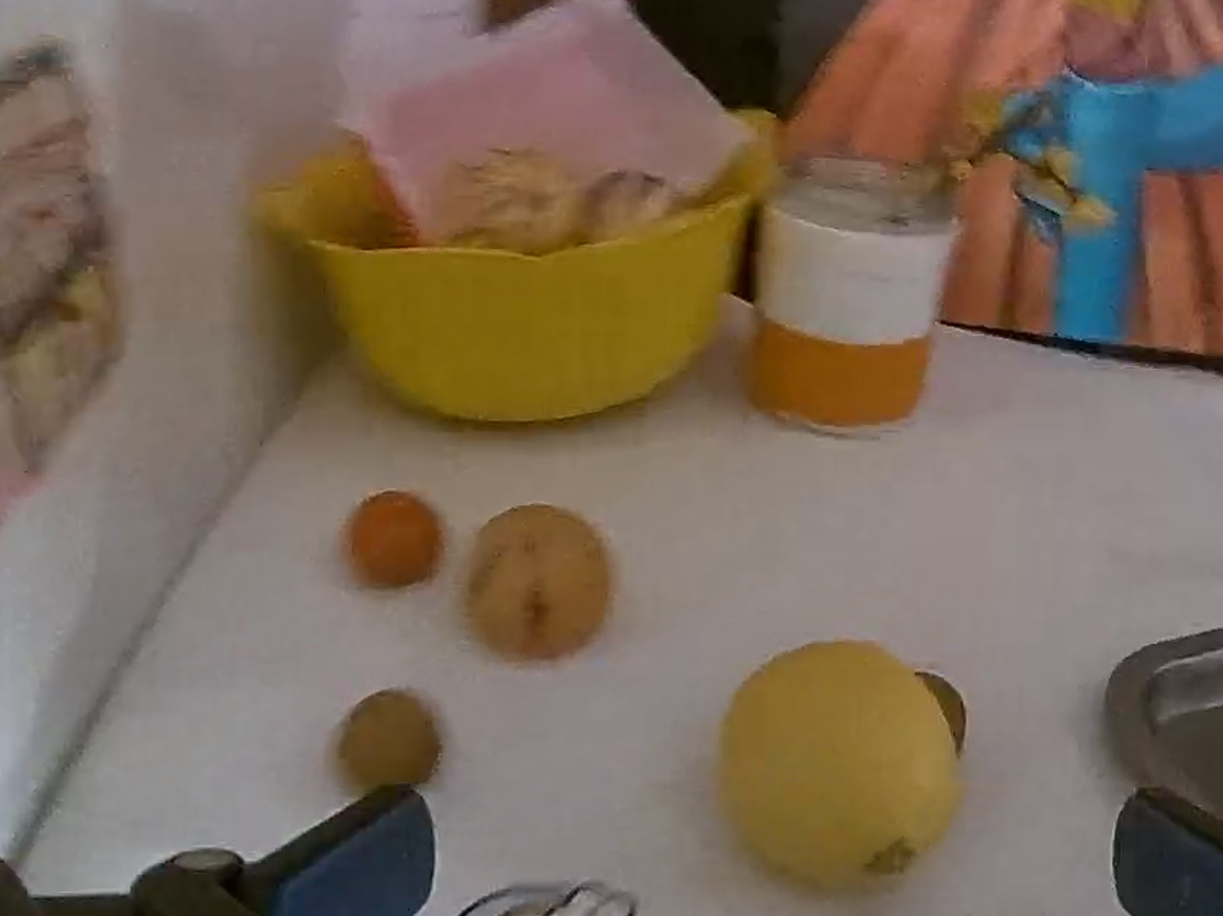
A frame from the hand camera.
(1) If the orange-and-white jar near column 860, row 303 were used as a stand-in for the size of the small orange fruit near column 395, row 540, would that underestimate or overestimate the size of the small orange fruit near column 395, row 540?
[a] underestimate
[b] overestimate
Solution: [b]
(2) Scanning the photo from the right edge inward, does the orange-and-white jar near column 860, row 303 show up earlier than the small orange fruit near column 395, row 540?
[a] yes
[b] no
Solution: [a]
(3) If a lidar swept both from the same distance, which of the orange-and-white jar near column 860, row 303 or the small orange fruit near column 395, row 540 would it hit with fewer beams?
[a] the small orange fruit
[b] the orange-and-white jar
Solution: [a]
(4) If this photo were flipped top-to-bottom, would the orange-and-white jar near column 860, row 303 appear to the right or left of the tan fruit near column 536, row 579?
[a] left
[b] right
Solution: [b]
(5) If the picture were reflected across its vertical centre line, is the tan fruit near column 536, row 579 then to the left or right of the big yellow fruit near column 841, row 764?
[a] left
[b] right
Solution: [b]
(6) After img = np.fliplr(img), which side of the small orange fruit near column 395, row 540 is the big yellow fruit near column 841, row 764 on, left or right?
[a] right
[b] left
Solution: [b]
